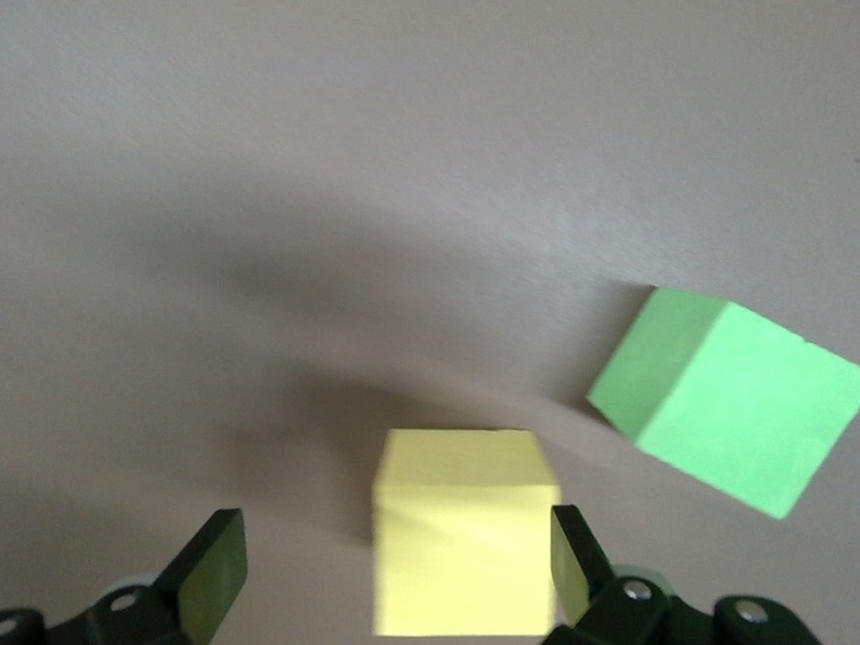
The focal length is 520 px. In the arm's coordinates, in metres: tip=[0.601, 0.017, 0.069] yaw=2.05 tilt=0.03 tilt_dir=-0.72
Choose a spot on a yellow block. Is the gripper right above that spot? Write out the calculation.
Yellow block: at (462, 532)
Spot straight below the gripper: (404, 480)
Offset right in the image ≈ 0.021 m
Offset up in the image ≈ -0.018 m
Image right, in the arm's axes = (cos(yaw), sin(yaw)) = (cos(2.05), sin(2.05)) = (-0.461, 0.887)
Image up, in the arm's axes = (-sin(yaw), cos(yaw)) = (-0.887, -0.461)
Move = offset right * image right + offset up * image up = 0.021 * (-0.461, 0.887) + (-0.018) * (-0.887, -0.461) = (0.006, 0.027) m
New position = tip + move = (0.601, 0.017) + (0.006, 0.027) = (0.607, 0.044) m
Distance to move = sqrt(0.006^2 + 0.027^2) = 0.028 m
Lined up (within 0.02 m)? 0.028 >= 0.02, so no
